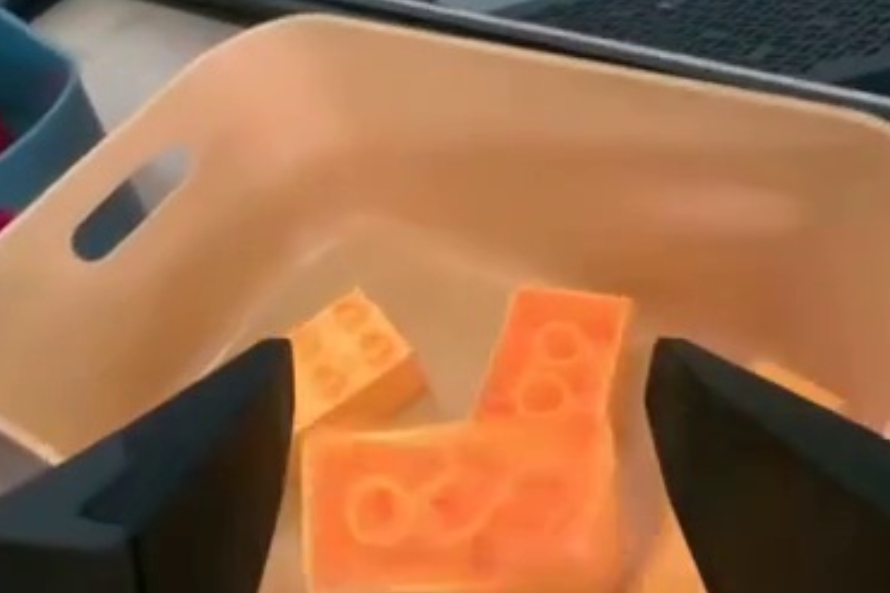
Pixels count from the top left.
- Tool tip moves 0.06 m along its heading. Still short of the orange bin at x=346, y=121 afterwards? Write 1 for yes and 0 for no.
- 1
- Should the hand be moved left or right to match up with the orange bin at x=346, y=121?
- Left.
